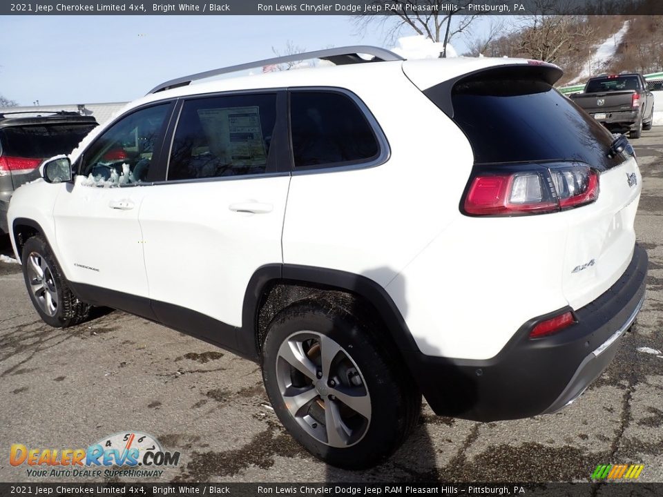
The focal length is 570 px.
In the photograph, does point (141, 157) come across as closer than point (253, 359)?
No

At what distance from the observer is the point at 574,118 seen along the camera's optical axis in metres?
2.70

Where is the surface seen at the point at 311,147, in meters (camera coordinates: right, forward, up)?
(-0.09, 2.65, 0.47)

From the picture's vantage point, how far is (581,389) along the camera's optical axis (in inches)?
92.8

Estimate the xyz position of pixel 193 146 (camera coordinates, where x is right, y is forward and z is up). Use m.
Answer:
(-0.78, 3.23, 0.58)

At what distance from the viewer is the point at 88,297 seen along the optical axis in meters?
4.16

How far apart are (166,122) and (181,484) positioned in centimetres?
202

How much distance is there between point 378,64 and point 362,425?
1609 millimetres

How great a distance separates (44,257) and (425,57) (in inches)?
132

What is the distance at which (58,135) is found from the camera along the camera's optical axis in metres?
7.09

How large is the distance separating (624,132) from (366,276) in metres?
16.1

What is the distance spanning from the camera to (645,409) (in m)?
2.93

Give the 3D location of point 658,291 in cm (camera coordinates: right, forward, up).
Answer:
(259, 453, -34)

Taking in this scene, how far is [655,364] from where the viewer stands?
3396mm

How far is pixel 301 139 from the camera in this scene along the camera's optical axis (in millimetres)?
2693

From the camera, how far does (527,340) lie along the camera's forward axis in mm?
2113

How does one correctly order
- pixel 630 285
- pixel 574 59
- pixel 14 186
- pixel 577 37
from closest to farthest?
pixel 630 285 → pixel 14 186 → pixel 577 37 → pixel 574 59

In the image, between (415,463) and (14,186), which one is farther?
(14,186)

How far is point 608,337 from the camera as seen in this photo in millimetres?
2320

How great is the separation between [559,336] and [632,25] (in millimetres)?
93241

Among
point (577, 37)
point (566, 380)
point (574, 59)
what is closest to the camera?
point (566, 380)

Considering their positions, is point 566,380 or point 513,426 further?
point 513,426

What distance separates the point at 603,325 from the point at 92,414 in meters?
2.72
